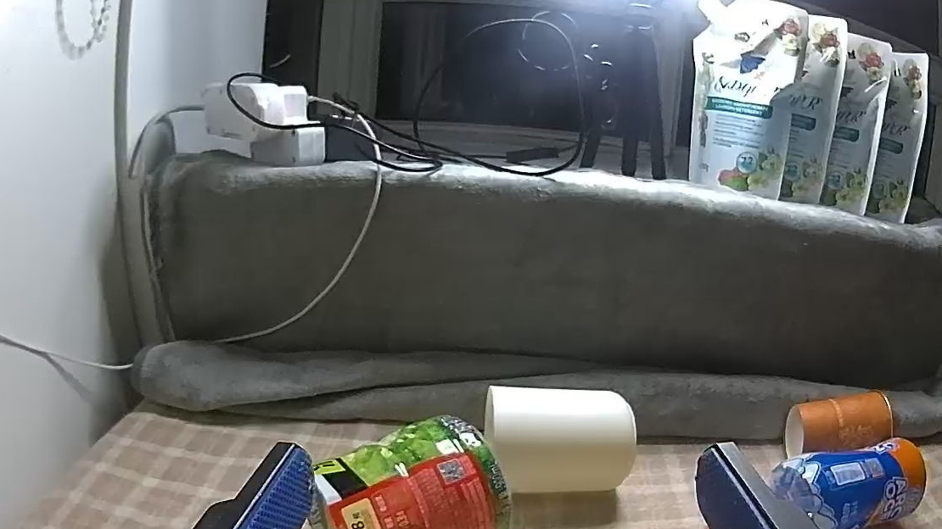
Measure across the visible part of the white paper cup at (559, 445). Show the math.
Actual size ≈ 7.0 cm
Edge pixels: (557, 492), (562, 389)
Apparent size = √((562 - 557)² + (492 - 389)²) = 103 px
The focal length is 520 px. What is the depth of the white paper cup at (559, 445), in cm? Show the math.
Distance from the camera = focal length × actual size / apparent size = 520 × 7.0 / 103 = 35.3 cm
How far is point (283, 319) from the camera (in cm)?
43.7
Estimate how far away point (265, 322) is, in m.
0.438
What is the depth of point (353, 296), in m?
0.430
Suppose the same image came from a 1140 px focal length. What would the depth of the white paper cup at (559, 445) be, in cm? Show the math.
Distance from the camera = focal length × actual size / apparent size = 1140 × 7.0 / 103 = 77.5 cm
